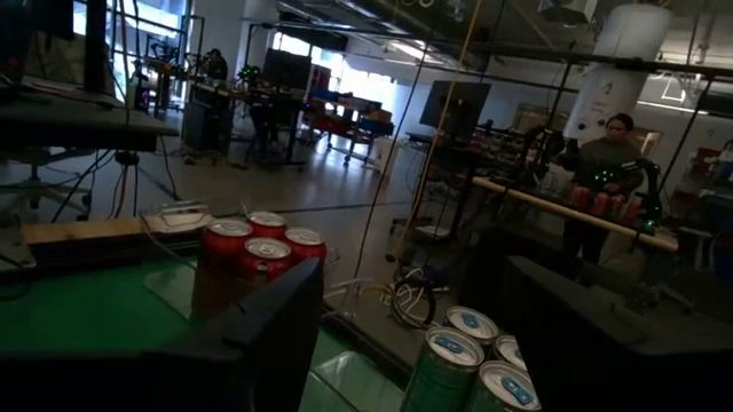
- Between pixel [685, 306] and pixel [175, 354], which is nearer the lens?
= pixel [175, 354]
- In terms of distance to the camera, which is greater: pixel [665, 293] or pixel [407, 324]?
= pixel [665, 293]
- What's the depth of pixel [646, 113] in this frame, in centimeters? Just the number.
= 423
- Say whether pixel [606, 227] sits closer to the lens than pixel [230, 157] does.
= Yes
